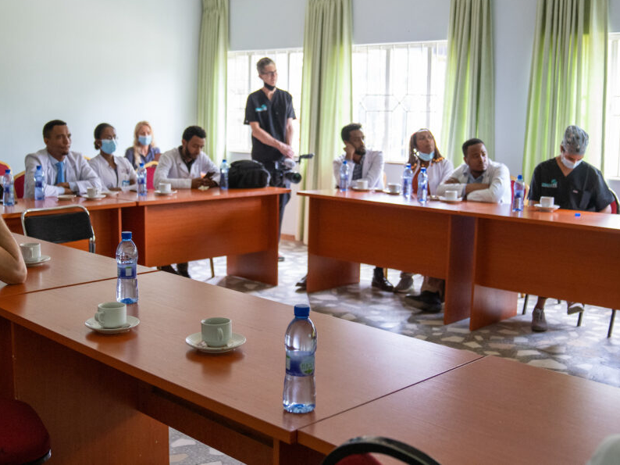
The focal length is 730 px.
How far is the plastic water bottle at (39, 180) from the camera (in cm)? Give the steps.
Edges: (39, 164), (39, 200)
Actual span ≈ 24.8 cm
Span in the image = 200 - 164 = 36 px
Depth = focal length * actual span / span in the image = 730 * 24.8 / 36 = 502.9 cm
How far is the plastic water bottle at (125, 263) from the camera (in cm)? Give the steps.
Edges: (126, 231), (126, 304)
Actual span ≈ 23.6 cm
Span in the image = 304 - 231 = 73 px
Depth = focal length * actual span / span in the image = 730 * 23.6 / 73 = 236.0 cm
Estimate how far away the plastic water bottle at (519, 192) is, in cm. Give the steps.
Edges: (518, 174), (517, 211)
Actual span ≈ 23.1 cm
Span in the image = sqrt((518 - 517)^2 + (211 - 174)^2) = 37 px
Depth = focal length * actual span / span in the image = 730 * 23.1 / 37 = 455.8 cm
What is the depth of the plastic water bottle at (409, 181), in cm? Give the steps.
Edges: (408, 163), (409, 199)
Actual span ≈ 26.5 cm
Span in the image = sqrt((409 - 408)^2 + (199 - 163)^2) = 36 px
Depth = focal length * actual span / span in the image = 730 * 26.5 / 36 = 537.4 cm
